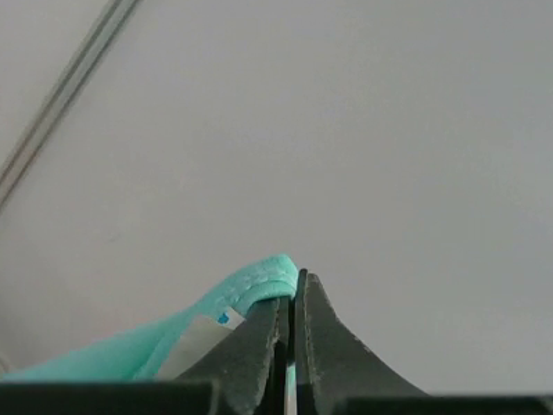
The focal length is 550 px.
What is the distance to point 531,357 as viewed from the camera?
25.09 inches

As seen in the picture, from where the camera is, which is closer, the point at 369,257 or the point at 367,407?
the point at 367,407

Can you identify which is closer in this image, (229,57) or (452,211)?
(452,211)

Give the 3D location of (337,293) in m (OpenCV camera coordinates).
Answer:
(0.082, 0.115, 0.723)

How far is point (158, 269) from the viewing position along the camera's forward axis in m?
0.827

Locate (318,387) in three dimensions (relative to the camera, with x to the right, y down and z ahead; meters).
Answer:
(0.006, 0.025, 0.074)

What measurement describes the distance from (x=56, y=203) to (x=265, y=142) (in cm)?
38.1

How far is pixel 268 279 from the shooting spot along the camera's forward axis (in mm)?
139

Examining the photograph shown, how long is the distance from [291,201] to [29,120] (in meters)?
0.443

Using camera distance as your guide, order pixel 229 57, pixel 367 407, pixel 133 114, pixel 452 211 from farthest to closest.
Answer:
1. pixel 133 114
2. pixel 229 57
3. pixel 452 211
4. pixel 367 407

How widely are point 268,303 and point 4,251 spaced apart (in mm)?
946

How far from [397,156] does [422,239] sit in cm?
11.0

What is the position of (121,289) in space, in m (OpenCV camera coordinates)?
(-0.241, 0.128, 0.853)

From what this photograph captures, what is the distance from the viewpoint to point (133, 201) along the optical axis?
0.840 metres

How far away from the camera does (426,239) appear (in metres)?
0.677

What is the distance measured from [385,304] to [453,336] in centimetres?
9.3

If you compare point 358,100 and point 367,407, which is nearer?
point 367,407

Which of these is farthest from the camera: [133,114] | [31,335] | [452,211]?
[31,335]

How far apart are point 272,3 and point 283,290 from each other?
2.235ft

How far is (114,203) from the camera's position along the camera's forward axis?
853 mm

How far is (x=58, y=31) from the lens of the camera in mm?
775

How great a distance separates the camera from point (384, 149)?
2.271 feet

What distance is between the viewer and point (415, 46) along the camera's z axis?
673 mm
